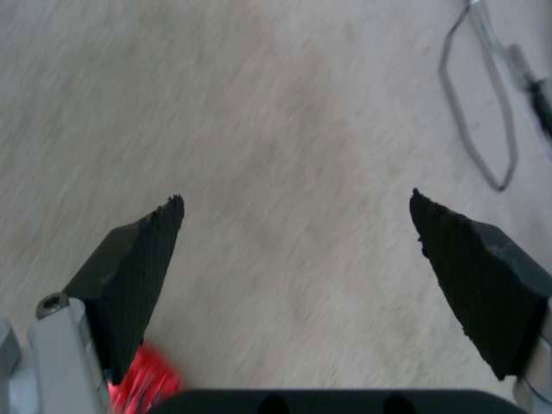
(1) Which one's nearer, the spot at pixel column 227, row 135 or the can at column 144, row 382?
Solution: The can at column 144, row 382.
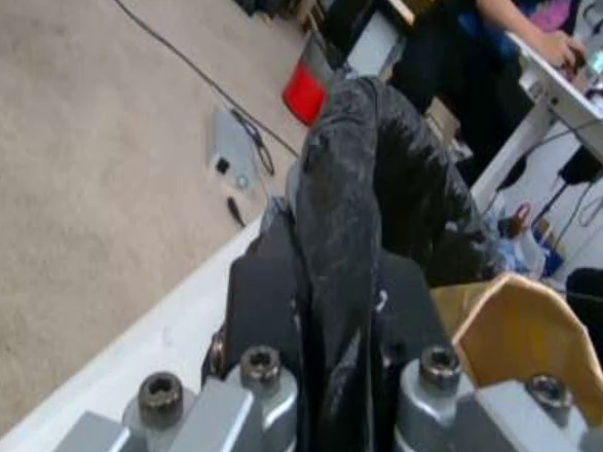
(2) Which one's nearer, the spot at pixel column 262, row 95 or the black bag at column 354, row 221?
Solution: The black bag at column 354, row 221.
